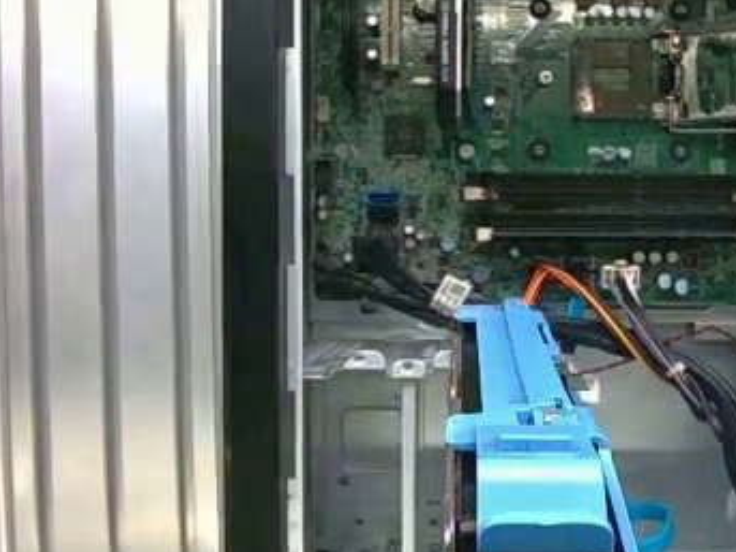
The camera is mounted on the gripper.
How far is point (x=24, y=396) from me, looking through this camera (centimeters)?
Roughly 49.7cm.
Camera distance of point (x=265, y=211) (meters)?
Roughly 0.301m.
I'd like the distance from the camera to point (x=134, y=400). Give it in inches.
Roughly 19.3in.
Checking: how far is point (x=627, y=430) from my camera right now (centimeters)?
Roughly 46.1cm.
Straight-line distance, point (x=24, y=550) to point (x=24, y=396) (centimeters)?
Roughly 8.7cm.
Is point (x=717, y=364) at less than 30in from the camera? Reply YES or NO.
YES.
